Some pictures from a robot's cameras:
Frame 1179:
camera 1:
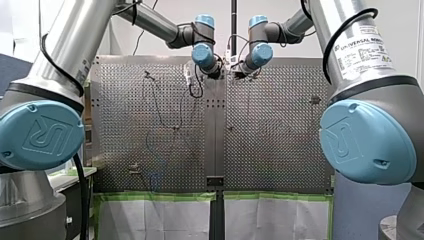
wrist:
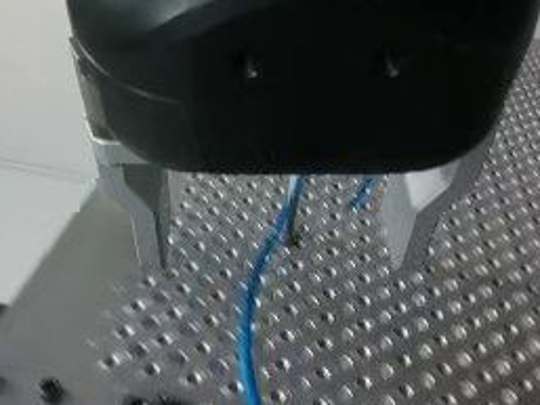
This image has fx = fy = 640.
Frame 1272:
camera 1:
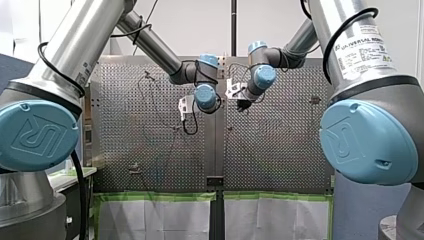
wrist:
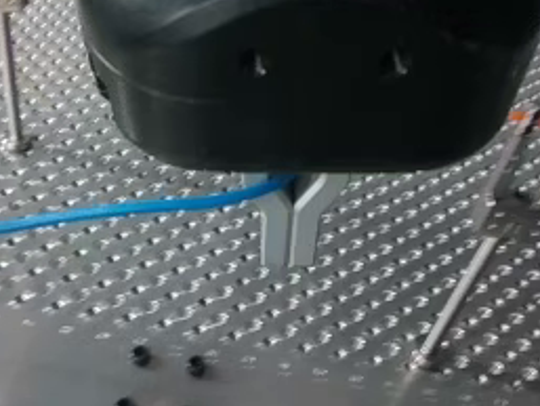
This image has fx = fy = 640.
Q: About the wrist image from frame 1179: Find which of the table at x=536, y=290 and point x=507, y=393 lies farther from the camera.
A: the table at x=536, y=290
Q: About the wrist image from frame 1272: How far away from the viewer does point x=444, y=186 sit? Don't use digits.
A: forty-nine centimetres
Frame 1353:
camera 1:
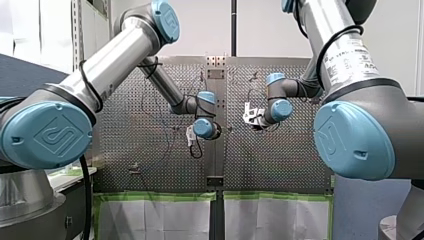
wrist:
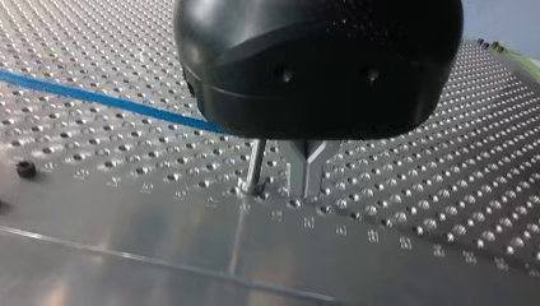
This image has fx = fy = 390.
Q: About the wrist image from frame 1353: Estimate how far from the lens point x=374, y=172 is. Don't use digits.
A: thirty centimetres
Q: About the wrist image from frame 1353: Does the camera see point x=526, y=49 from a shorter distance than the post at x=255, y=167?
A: no
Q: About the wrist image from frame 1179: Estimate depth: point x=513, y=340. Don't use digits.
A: thirty-five centimetres
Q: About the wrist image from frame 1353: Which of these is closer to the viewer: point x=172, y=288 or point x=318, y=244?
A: point x=172, y=288
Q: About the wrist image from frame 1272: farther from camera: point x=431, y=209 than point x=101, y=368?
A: yes
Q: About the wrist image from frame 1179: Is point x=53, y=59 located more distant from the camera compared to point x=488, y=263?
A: yes
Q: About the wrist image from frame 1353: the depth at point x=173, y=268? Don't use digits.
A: nineteen centimetres
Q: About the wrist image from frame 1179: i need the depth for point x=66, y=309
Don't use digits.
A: thirty-two centimetres
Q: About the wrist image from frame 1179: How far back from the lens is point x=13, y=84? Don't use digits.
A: one hundred fifty-one centimetres
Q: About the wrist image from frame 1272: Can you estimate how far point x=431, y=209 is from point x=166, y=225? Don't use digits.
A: nineteen centimetres
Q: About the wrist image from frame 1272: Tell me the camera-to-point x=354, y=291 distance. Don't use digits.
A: forty centimetres
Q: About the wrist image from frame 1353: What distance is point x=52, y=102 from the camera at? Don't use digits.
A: twenty-nine centimetres
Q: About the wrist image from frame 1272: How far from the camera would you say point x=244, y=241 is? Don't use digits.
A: forty-one centimetres
